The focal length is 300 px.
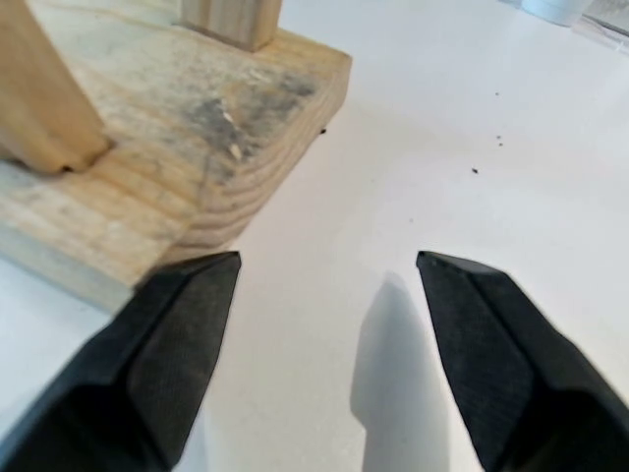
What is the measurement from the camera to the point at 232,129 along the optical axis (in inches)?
4.45

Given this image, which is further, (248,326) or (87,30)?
(87,30)

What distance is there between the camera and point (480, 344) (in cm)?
6.5

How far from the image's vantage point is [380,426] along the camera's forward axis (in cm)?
8.7

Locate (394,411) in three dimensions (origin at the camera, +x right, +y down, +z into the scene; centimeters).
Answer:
(2.3, 4.8, 9.0)

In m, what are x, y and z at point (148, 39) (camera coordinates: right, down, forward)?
(-0.082, -0.102, 0.143)

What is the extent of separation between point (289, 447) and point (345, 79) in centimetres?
17.5

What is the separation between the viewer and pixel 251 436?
0.082 meters

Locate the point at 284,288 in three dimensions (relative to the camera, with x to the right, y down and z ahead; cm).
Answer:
(-1.2, 1.4, 10.7)

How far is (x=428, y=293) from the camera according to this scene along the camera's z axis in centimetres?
8.7

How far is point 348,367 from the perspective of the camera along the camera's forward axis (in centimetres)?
9.5

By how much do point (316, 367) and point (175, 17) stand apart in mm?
193

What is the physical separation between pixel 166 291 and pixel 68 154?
5.9 cm

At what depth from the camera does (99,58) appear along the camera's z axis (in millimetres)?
127

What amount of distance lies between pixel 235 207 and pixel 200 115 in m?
0.041

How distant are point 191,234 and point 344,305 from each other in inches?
2.22

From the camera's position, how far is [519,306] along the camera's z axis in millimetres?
62

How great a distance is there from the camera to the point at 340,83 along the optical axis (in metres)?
0.163

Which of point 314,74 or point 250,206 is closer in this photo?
point 250,206

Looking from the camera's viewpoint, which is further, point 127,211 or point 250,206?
point 250,206
